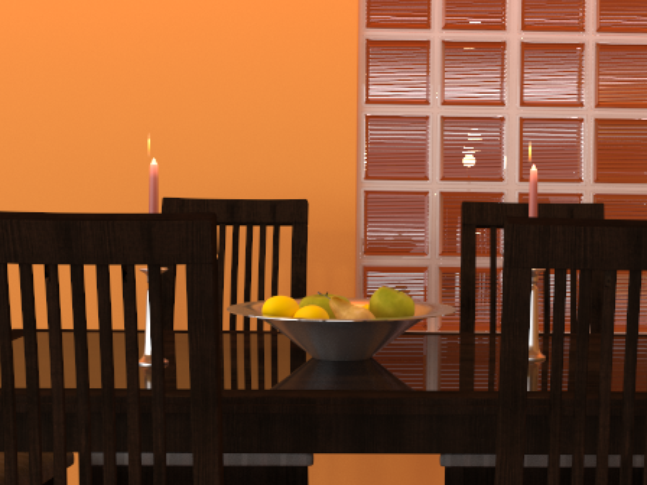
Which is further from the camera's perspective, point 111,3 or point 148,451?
point 111,3

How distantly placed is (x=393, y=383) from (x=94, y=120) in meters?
1.56

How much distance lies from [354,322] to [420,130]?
4.19 feet

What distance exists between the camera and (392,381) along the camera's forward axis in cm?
167

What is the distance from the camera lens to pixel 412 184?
2.99 meters

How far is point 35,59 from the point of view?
3013mm

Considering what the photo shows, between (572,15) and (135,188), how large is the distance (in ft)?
3.58

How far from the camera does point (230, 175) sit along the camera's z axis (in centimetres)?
299

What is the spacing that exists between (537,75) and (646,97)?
26 centimetres

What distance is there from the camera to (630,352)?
1.33 metres

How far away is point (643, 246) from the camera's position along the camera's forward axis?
1282mm

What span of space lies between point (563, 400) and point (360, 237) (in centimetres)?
149

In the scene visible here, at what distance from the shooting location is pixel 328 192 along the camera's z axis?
298 cm

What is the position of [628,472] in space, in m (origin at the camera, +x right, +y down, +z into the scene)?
(0.33, 0.25, 1.35)

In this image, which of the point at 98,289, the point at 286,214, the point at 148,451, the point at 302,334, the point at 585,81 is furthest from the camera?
the point at 585,81

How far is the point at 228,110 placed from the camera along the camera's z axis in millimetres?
2989

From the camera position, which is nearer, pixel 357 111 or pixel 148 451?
pixel 148 451

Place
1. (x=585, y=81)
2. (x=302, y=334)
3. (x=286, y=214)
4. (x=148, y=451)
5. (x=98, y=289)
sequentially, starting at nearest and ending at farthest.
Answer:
(x=98, y=289) < (x=148, y=451) < (x=302, y=334) < (x=286, y=214) < (x=585, y=81)

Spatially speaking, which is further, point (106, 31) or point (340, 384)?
point (106, 31)

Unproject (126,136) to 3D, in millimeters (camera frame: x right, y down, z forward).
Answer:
(-449, -244, 3008)

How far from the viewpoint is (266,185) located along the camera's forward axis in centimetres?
299

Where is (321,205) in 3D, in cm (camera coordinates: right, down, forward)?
(0, -9, 298)

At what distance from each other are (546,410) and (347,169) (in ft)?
4.95
